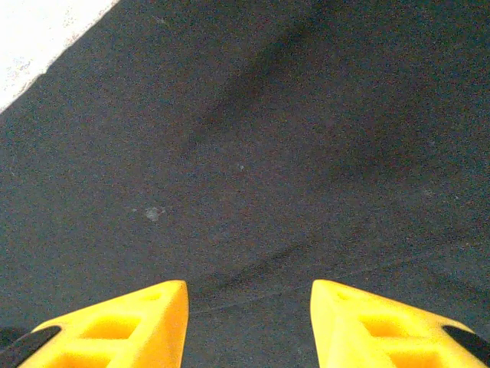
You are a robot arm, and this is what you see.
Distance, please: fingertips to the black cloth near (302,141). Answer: About 65 mm from the black cloth near (302,141).
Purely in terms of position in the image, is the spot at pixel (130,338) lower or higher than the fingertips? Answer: The spot at pixel (130,338) is lower in the image.
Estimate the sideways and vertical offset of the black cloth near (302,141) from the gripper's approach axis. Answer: The gripper should go 22 mm to the right and 32 mm up.
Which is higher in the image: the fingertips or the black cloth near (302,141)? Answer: In the image, the black cloth near (302,141) appears higher than the fingertips.
